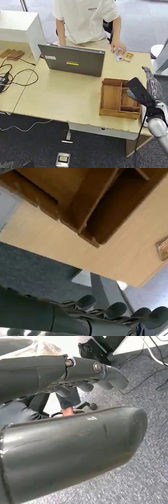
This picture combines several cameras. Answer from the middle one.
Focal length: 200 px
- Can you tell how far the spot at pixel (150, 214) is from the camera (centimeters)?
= 43.8
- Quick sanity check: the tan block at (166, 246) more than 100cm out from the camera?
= no
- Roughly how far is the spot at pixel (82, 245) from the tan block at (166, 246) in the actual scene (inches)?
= 9.8
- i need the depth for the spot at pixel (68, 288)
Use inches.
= 69.2
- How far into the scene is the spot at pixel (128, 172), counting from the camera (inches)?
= 9.9
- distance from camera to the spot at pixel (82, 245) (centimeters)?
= 43.5
